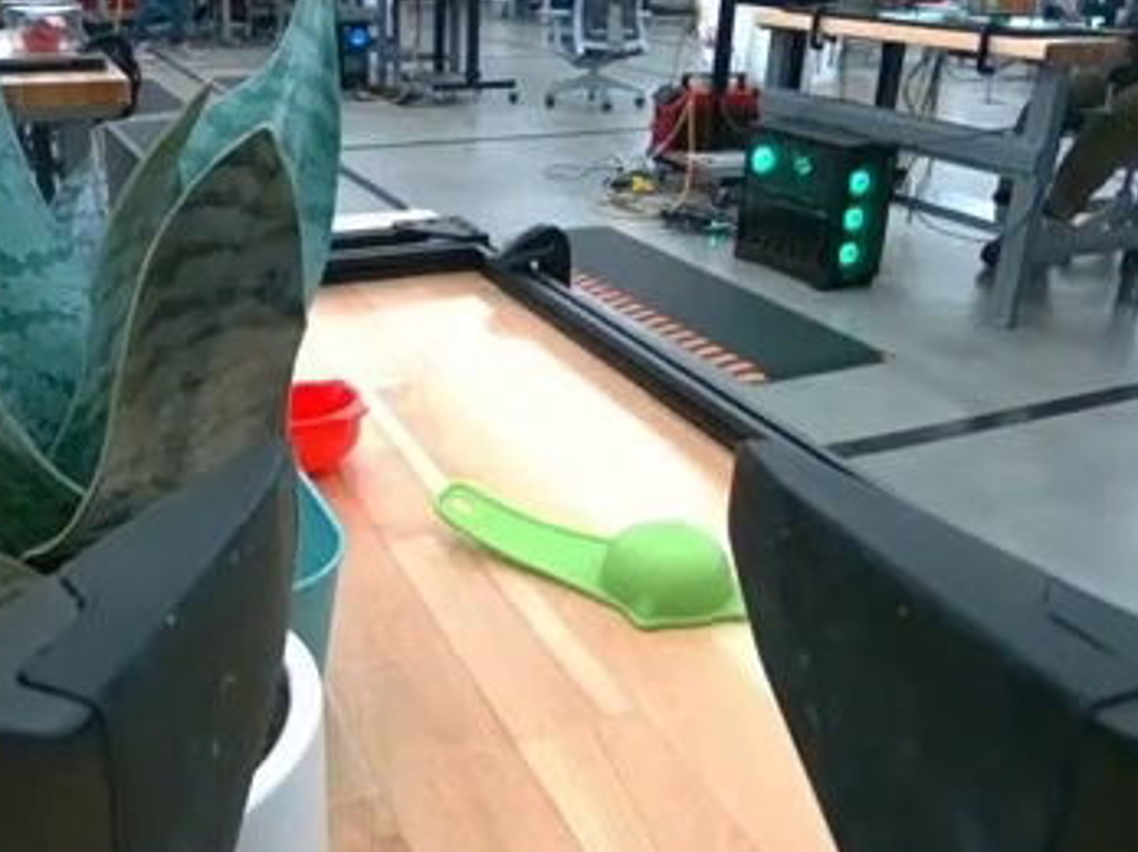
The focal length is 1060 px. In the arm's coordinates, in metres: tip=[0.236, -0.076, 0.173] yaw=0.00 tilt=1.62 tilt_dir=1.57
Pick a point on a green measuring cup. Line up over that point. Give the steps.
Green measuring cup: pixel (654, 571)
Where the gripper would land: below the image
Gap right in the image ~ 0.079 m
Gap up in the image ~ 0.266 m
Image right, in the arm's axes = (cos(yaw), sin(yaw)) = (cos(0.00), sin(0.00)) = (1.000, 0.000)
Image up, in the arm's axes = (-sin(yaw), cos(yaw)) = (0.000, 1.000)
Move = gap right * image right + gap up * image up = 0.079 * (1.000, 0.000) + 0.266 * (0.000, 1.000) = (0.079, 0.266) m
New position = tip + move = (0.236, -0.076) + (0.079, 0.266) = (0.315, 0.190) m
Length of the move = sqrt(0.079**2 + 0.266**2) = 0.277 m
Lined up to begin with (within 0.02 m)? 0.277 >= 0.02, so no
